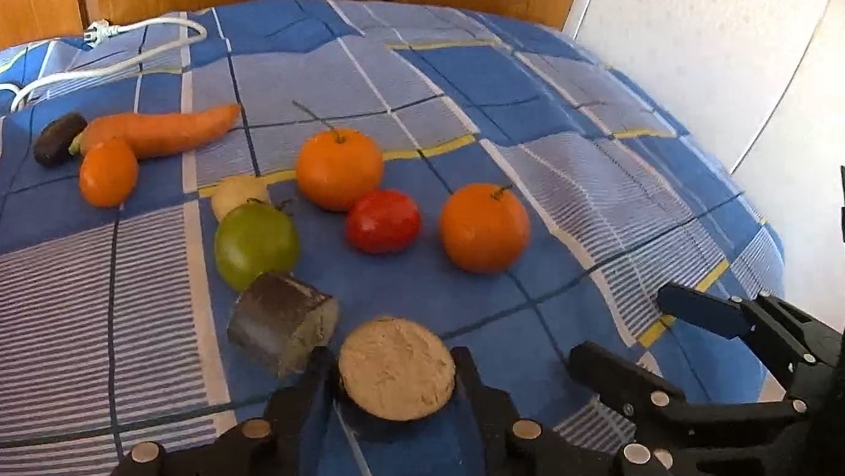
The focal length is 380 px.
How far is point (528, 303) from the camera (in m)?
0.156
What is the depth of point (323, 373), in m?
0.101
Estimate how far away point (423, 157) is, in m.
0.213
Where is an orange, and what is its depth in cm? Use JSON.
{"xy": [485, 230], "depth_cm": 14.5}
